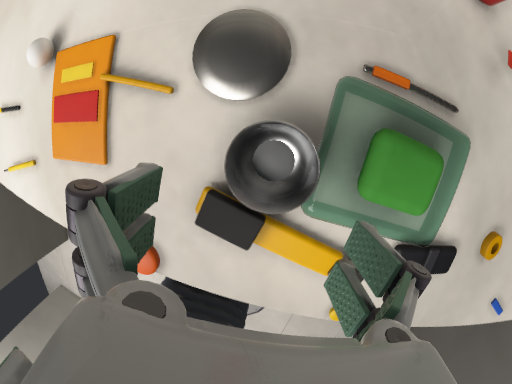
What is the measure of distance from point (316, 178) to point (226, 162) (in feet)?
0.311

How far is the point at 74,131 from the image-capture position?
0.293 metres

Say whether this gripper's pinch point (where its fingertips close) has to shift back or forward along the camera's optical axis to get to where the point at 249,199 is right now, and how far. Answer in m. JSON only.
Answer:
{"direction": "forward", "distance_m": 0.129}

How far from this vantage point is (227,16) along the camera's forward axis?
0.735 feet

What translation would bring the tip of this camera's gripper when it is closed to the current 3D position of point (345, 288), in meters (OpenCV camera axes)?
(0.053, 0.030, -0.012)

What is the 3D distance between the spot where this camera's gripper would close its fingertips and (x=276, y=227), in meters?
0.172

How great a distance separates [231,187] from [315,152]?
95mm

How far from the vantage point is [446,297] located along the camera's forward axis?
0.323 meters

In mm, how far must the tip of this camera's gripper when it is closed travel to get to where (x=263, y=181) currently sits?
163

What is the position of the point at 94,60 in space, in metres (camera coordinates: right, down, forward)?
(-0.253, -0.206, 0.253)

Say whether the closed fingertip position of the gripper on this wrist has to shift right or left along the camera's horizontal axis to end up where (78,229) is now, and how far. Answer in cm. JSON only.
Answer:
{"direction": "left", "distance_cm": 5.1}

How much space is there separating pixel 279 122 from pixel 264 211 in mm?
95

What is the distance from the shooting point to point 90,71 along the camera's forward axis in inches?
10.11

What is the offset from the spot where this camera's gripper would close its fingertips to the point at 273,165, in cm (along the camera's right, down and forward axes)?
(2.3, -5.7, 15.2)

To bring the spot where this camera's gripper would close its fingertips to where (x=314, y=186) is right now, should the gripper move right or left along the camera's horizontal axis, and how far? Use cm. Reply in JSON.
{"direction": "right", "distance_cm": 6.3}

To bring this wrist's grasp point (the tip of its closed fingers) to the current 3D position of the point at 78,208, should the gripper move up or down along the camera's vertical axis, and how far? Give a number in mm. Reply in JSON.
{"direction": "up", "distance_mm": 19}

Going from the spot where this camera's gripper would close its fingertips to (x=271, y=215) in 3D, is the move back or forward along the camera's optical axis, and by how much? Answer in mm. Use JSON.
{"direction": "forward", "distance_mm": 180}

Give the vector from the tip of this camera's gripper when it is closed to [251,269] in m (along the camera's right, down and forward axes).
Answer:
(-0.005, 0.095, 0.212)

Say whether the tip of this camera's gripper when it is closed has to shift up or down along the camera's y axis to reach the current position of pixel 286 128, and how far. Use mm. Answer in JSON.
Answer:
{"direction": "up", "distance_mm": 92}

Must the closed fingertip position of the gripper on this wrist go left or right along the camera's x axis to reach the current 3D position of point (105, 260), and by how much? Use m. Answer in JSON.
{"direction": "left", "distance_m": 0.034}
